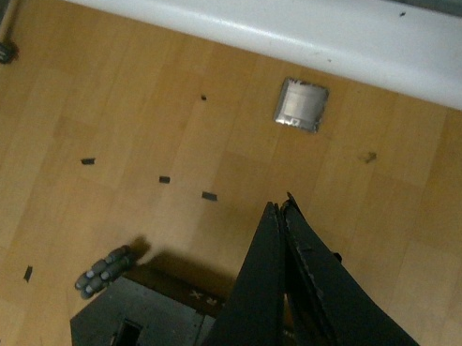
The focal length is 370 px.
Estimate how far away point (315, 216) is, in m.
0.90
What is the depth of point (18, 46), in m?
1.04
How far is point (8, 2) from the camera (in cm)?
104.1
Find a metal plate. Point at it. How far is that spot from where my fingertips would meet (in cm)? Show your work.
Where the fingertips would meet: pixel (262, 209), depth ≈ 10.0 cm
Metal plate: pixel (301, 104), depth ≈ 93.1 cm
Ahead = object depth - fingertip depth = 93.1 - 10.0 = 83.1 cm
Right of the fingertips ≈ 16.0 cm
Down from the fingertips ≈ -7.4 cm
Straight-line distance = √(ahead² + right² + down²) = √(83.1² + 16.0² + (-7.4)²) = 84.9 cm
